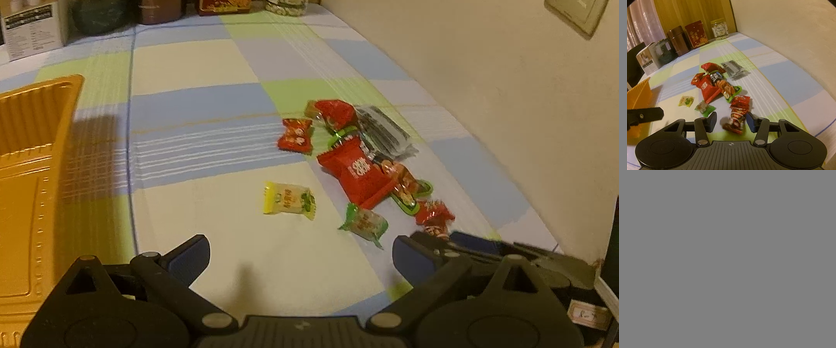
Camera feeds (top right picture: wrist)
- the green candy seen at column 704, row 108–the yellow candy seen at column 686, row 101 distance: 7cm.
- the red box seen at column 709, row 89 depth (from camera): 21cm.
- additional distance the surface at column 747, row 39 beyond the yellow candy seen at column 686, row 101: 24cm.
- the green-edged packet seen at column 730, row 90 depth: 20cm.
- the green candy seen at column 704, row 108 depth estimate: 19cm.
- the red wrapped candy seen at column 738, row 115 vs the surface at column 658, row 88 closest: The red wrapped candy seen at column 738, row 115.
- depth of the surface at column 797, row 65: 24cm.
